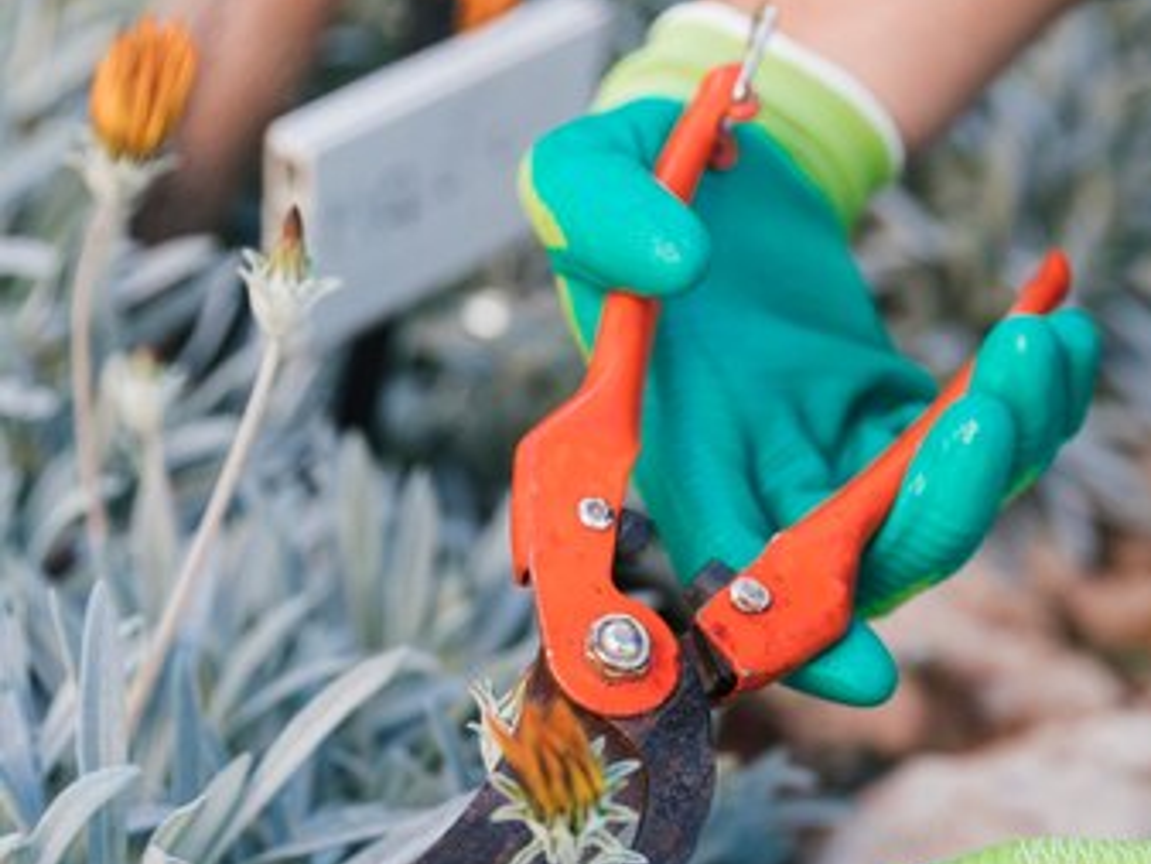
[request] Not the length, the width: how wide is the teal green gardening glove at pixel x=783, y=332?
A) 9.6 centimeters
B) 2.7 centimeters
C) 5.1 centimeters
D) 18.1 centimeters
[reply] A
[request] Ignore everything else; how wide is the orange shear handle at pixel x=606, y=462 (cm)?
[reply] 2.2 centimeters
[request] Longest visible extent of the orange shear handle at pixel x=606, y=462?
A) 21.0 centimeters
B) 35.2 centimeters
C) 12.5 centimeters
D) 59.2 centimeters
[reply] C
